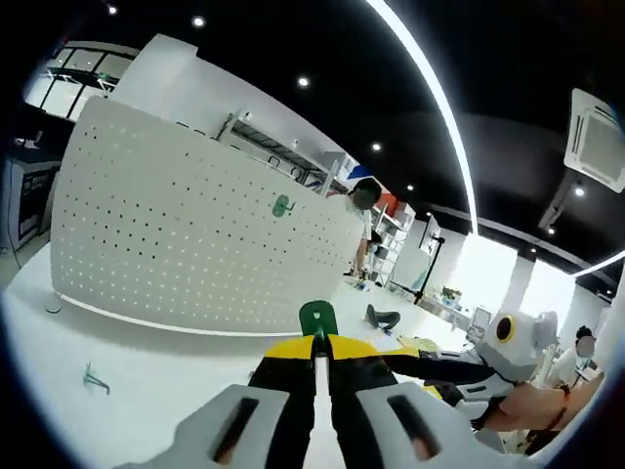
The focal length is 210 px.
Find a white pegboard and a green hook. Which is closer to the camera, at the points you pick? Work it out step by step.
White pegboard: at (186, 239), depth ≈ 30.1 cm
Green hook: at (318, 319), depth ≈ 13.4 cm
Depths: 13.4 < 30.1
Closer: green hook
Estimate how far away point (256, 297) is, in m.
0.428
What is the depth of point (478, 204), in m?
3.365
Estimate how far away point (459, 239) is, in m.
4.752
